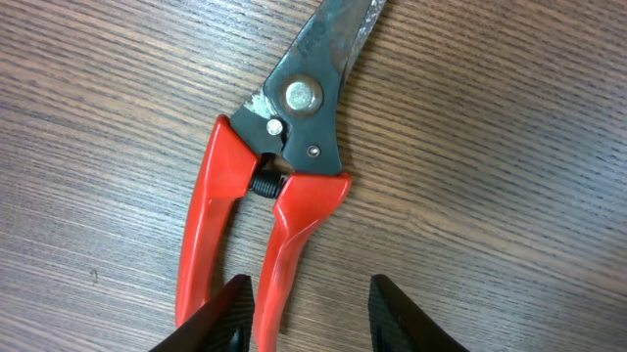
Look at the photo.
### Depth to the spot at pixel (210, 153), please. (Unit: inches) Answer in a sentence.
The spot at pixel (210, 153) sits 4.3 inches from the camera.

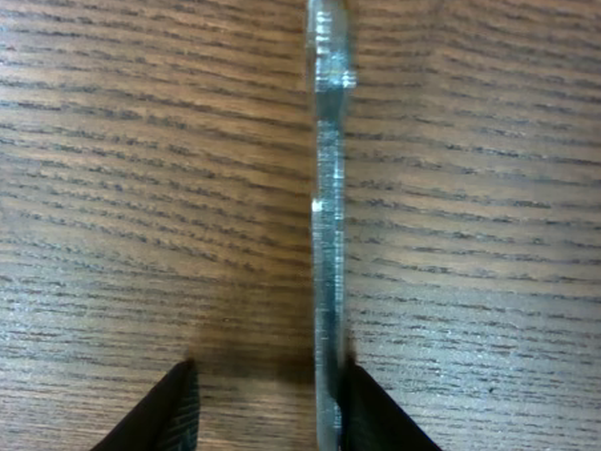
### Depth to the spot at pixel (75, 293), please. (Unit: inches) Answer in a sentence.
The spot at pixel (75, 293) sits 3.4 inches from the camera.

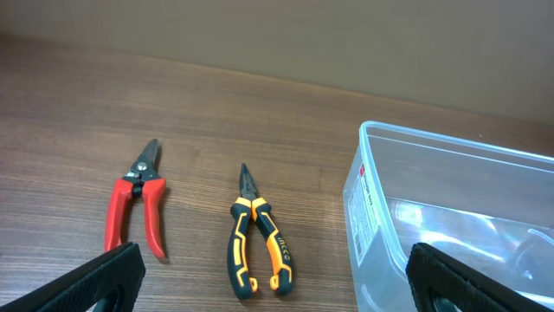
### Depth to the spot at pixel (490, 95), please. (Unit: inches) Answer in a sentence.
The spot at pixel (490, 95) sits 24.6 inches from the camera.

